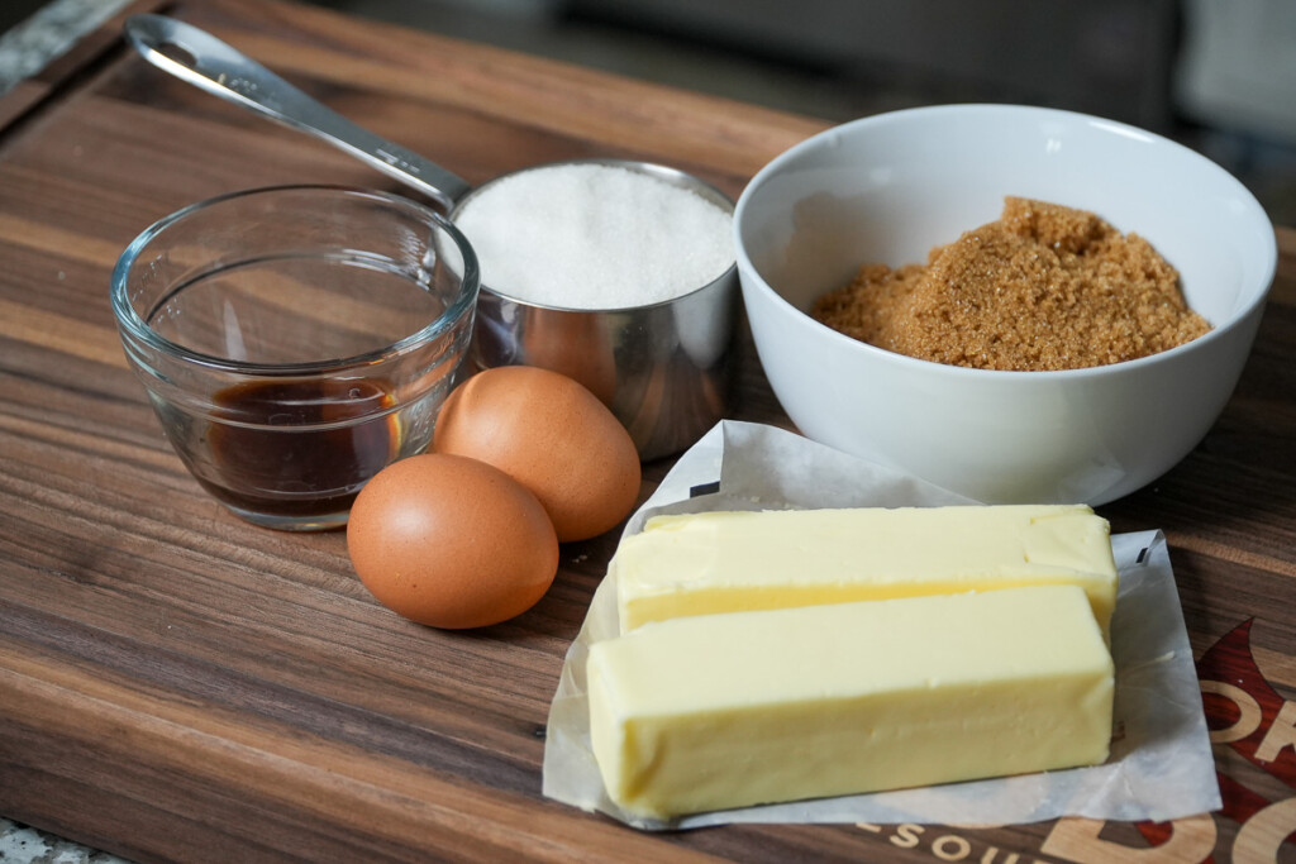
<question>What's the camera depth reading for the stick of butter at x=848, y=698, in cm? Leave out the unit.</question>
<answer>43.7</answer>
<question>What's the camera depth reading for the brown egg at x=452, y=542, in cm? Leave out the unit.</question>
<answer>47.2</answer>
<question>What's the camera depth reading for the metal measuring cup, in cm? Leave out the unit.</question>
<answer>53.3</answer>
<question>What's the camera depth reading for point x=143, y=621, in cm? Leave out the unit.</question>
<answer>49.0</answer>
<question>What's the camera depth reading for point x=415, y=587, in cm? Leave out the unit.</question>
<answer>47.5</answer>
<question>What's the camera depth reading for point x=1127, y=452, in cm? Leave out the unit.</question>
<answer>49.9</answer>
<question>So how far away from us is point x=1124, y=405 in this picture, in cm? Leave out the unit.</question>
<answer>48.6</answer>
